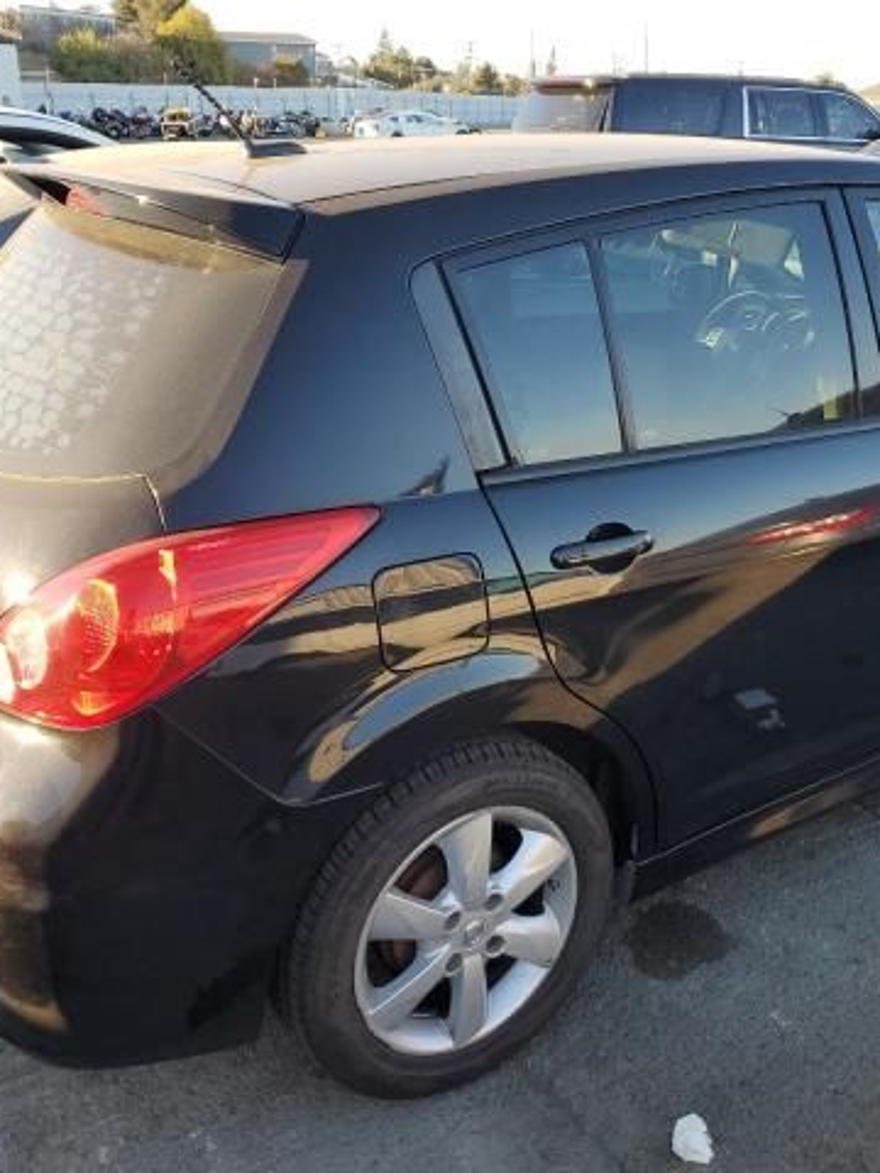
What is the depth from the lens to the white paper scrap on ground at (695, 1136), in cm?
224.8
